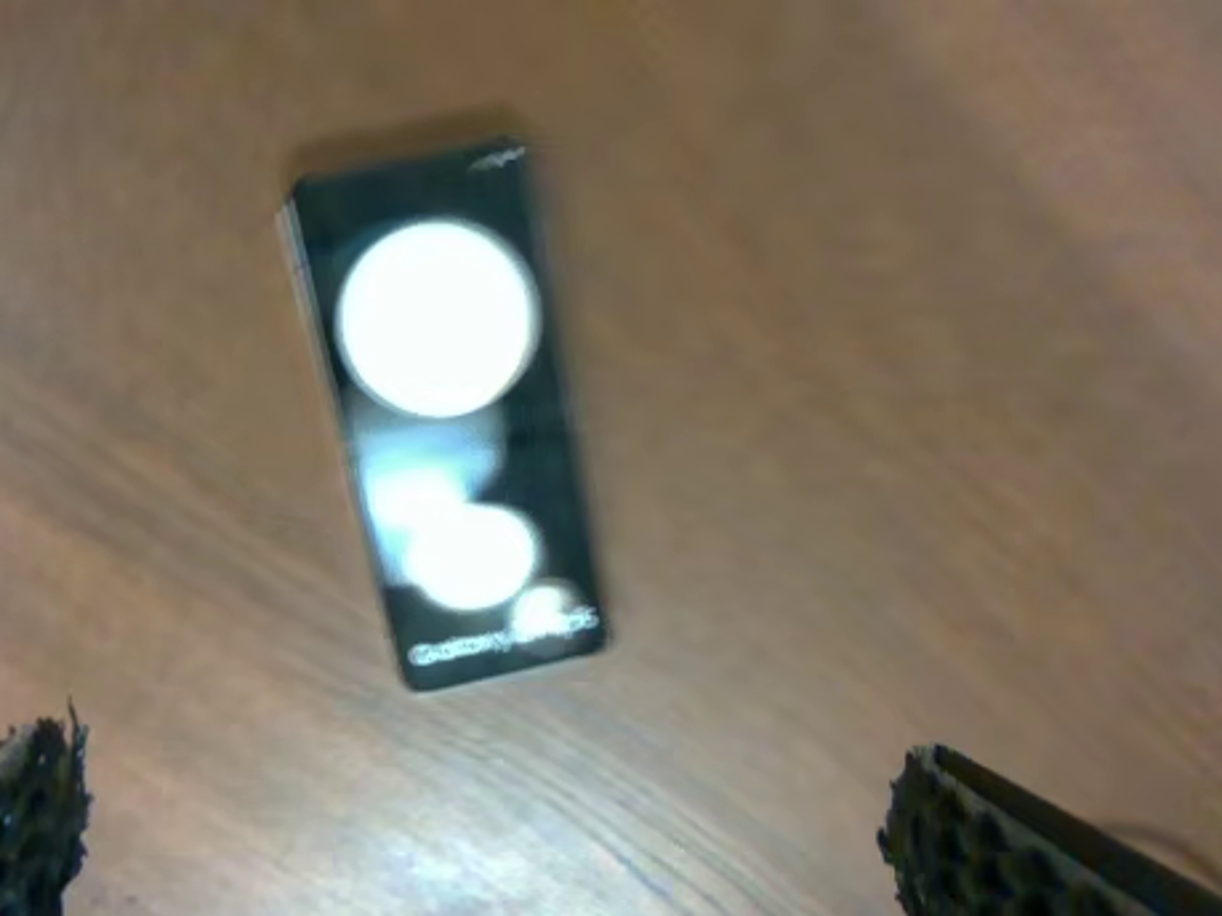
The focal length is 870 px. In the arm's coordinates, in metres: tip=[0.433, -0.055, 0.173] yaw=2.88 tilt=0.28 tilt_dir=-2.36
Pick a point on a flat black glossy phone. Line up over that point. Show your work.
Flat black glossy phone: pixel (445, 424)
Where the gripper would land: (419, 465)
Error right in the image ~ 0.009 m
Error up in the image ~ 0.014 m
Image right, in the arm's axes = (cos(yaw), sin(yaw)) = (cos(2.88), sin(2.88)) = (-0.966, 0.259)
Image up, in the arm's axes = (-sin(yaw), cos(yaw)) = (-0.259, -0.966)
Move = error right * image right + error up * image up = 0.009 * (-0.966, 0.259) + 0.014 * (-0.259, -0.966) = (-0.012, -0.011) m
Target = tip + move = (0.433, -0.055) + (-0.012, -0.011) = (0.421, -0.066) m
Length of the move = sqrt((-0.012)**2 + (-0.011)**2) = 0.016 m
Already lined up (within 0.02 m)? 0.016 < 0.02, so yes
